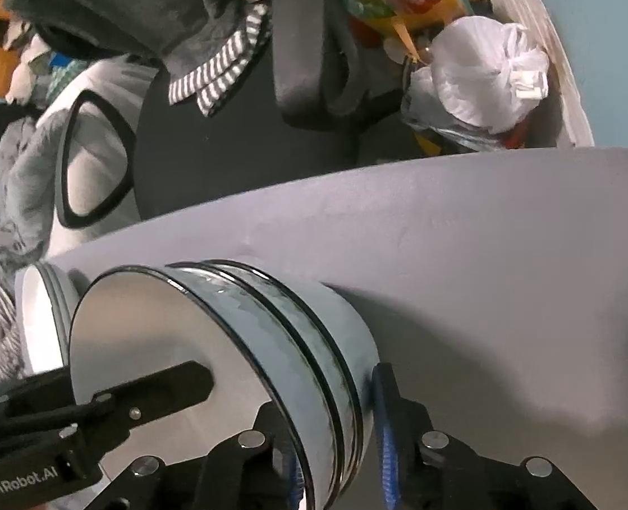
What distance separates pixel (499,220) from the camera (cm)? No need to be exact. around 13cm
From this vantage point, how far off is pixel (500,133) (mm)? around 496mm
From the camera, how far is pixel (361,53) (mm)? around 401mm
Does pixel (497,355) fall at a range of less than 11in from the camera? yes
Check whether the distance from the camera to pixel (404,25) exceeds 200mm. yes
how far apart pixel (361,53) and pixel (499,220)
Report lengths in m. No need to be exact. around 0.37m
